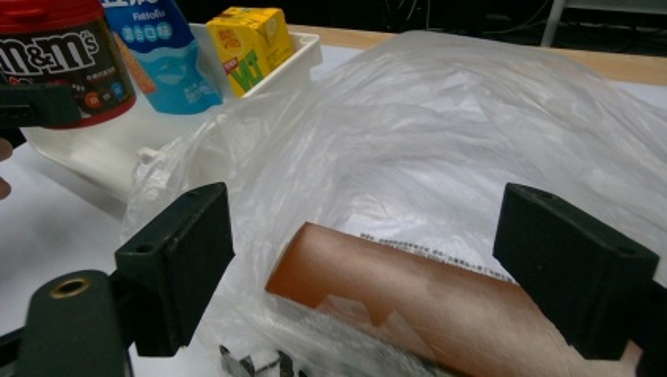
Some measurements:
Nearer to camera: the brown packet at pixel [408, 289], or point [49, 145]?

The brown packet at pixel [408, 289], I think.

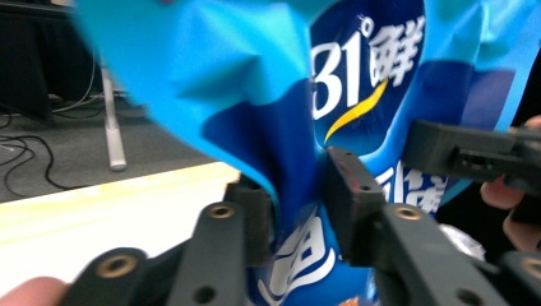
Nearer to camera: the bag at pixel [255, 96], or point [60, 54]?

The bag at pixel [255, 96], I think.

